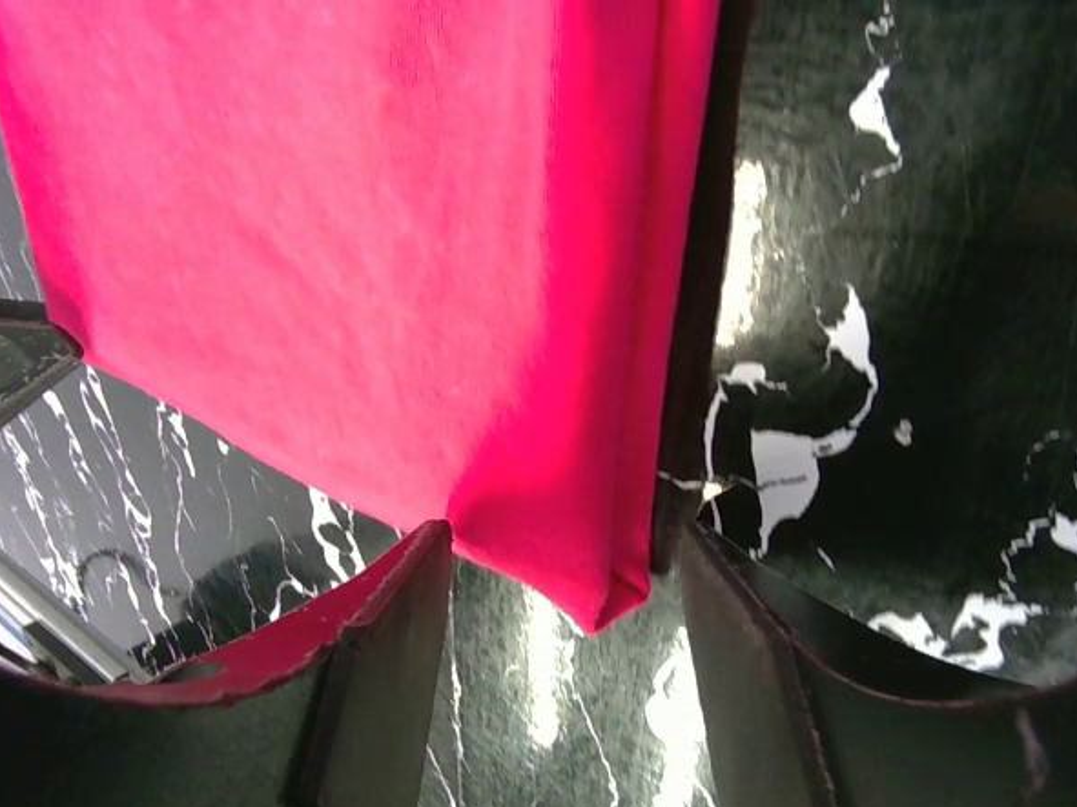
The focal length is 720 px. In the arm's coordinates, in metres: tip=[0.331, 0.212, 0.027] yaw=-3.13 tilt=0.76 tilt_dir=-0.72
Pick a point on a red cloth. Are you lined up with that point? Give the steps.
Red cloth: pixel (376, 235)
Spot straight below the gripper: (563, 537)
Gap right in the picture ~ -0.042 m
Gap up in the picture ~ 0.059 m
Picture right, in the arm's axes = (cos(yaw), sin(yaw)) = (cos(-3.13), sin(-3.13)) = (-1.000, -0.012)
Picture up, in the arm's axes = (-sin(yaw), cos(yaw)) = (0.012, -1.000)
Move = gap right * picture right + gap up * picture up = -0.042 * (-1.000, -0.012) + 0.059 * (0.012, -1.000) = (0.043, -0.058) m
Goal = tip + move = (0.331, 0.212) + (0.043, -0.058) = (0.374, 0.154) m
Length of the move = sqrt(0.043**2 + (-0.058)**2) = 0.072 m
Lined up (within 0.02 m)? 0.072 >= 0.02, so no
